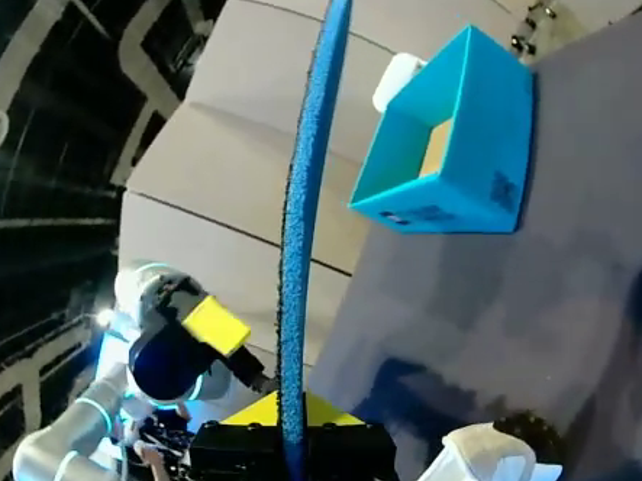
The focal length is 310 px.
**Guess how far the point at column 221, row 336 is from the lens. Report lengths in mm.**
240 mm

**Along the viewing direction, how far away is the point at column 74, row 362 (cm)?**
450.3 cm

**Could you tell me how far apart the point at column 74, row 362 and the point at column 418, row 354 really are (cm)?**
709.7 cm

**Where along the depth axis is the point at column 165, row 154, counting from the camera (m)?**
1.569 m

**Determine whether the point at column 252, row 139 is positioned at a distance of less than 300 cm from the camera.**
yes

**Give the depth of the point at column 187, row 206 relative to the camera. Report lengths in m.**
1.527 m

